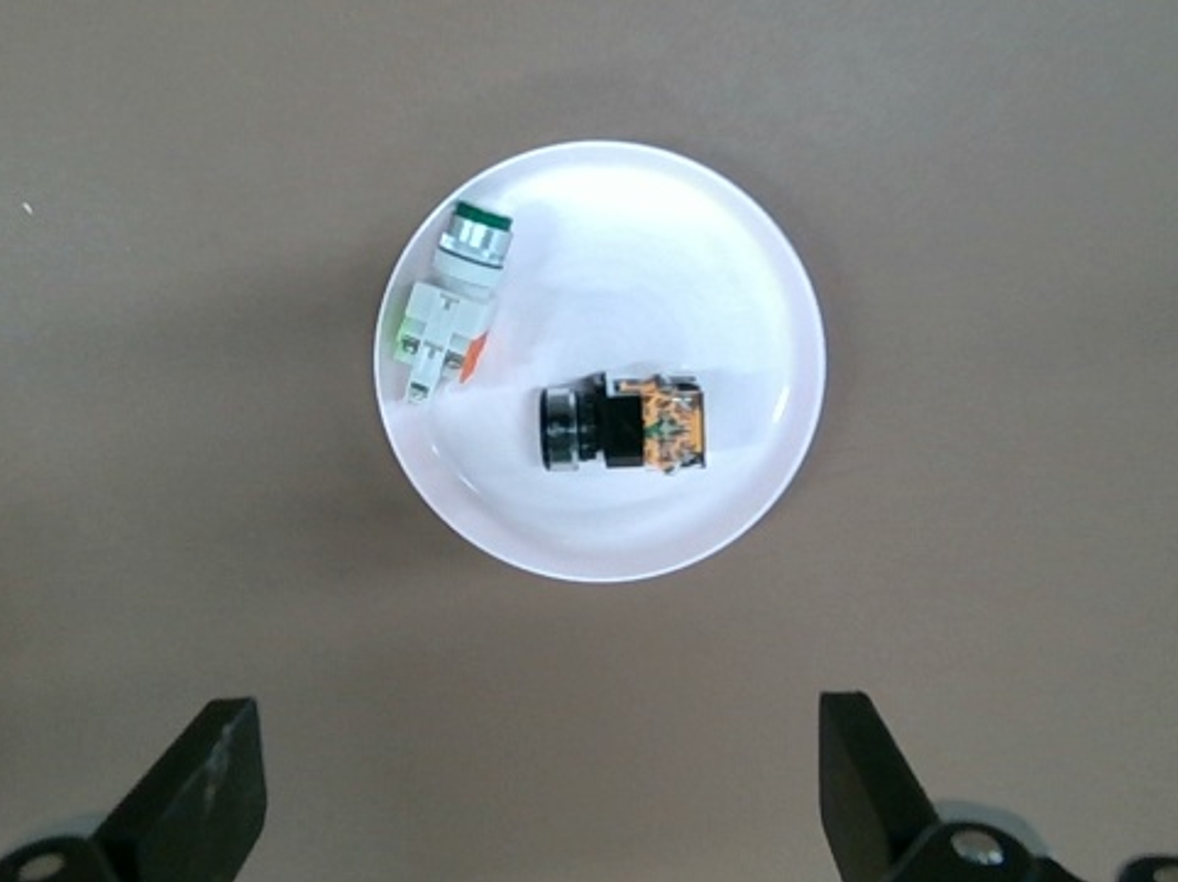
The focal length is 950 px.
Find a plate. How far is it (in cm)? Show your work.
Pixel: (648, 267)
Opposite edges: (375, 361), (824, 361)
Size in the image = 824 − 375 = 449 px
Physical size ≈ 18.5 cm
Depth = focal length × physical size / size in the image = 950 × 18.5 / 449 = 39.1 cm
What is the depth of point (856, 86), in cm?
37.9
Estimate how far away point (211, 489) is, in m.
0.421
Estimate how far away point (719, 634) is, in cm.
42.8
